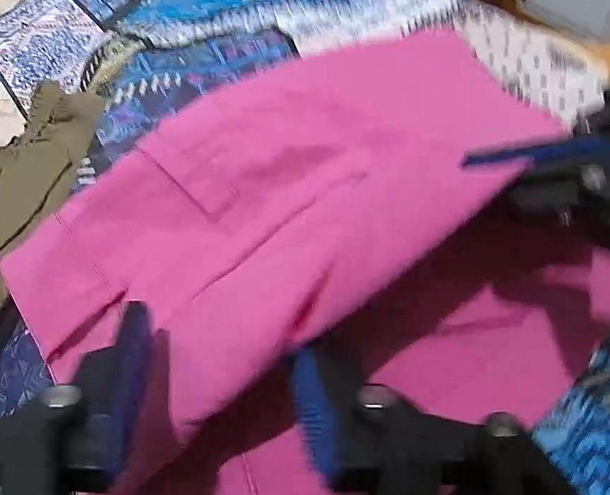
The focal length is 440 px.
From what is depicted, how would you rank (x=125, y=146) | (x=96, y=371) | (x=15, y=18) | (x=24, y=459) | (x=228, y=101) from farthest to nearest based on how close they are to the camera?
(x=15, y=18), (x=125, y=146), (x=228, y=101), (x=96, y=371), (x=24, y=459)

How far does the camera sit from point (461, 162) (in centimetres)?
13.4

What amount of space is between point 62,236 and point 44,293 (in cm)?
3.1

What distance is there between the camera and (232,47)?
1.164 feet

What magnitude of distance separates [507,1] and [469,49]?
4.218 ft

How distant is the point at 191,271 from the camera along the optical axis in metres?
0.168

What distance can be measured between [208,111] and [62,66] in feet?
1.483

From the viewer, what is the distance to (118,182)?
0.196m

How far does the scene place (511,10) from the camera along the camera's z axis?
1230 mm

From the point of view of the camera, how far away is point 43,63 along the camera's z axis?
50.4 centimetres

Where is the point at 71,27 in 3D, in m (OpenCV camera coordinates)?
(-0.343, -0.334, 0.529)

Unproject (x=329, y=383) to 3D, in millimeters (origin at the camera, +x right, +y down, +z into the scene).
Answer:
(6, 29, 91)

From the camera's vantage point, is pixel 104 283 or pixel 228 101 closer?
pixel 104 283

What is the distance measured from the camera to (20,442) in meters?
0.059

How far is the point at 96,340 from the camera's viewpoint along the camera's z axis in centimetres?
15.6

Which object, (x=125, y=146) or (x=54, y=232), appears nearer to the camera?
(x=54, y=232)

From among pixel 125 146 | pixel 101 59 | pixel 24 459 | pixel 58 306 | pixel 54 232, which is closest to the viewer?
pixel 24 459

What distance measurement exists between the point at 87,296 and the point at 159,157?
76 mm

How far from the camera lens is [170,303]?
0.522 ft

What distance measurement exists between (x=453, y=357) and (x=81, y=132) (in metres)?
0.342

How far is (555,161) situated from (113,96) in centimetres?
29.8

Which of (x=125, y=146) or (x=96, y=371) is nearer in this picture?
(x=96, y=371)

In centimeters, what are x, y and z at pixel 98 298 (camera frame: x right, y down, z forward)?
(-8.5, 2.3, 16.7)
